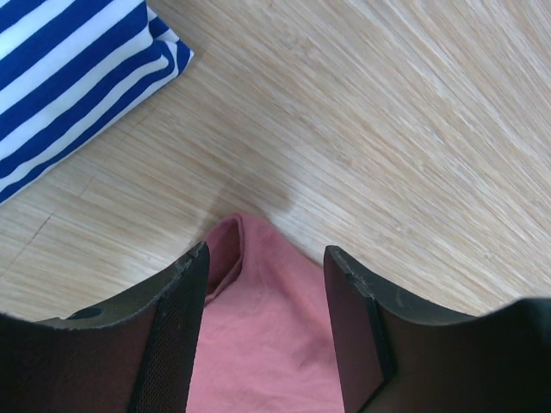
**Find the depth of pixel column 47, row 254.
(A) 14.9 centimeters
(B) 22.5 centimeters**
(A) 14.9 centimeters

**From the camera, how far is pixel column 402, row 16?
(A) 15.2 centimeters
(B) 8.4 centimeters**
(A) 15.2 centimeters

**How far away does pixel column 151, row 186 sit from the point where this was shot?
(A) 10.5 centimeters
(B) 15.0 centimeters**
(B) 15.0 centimeters

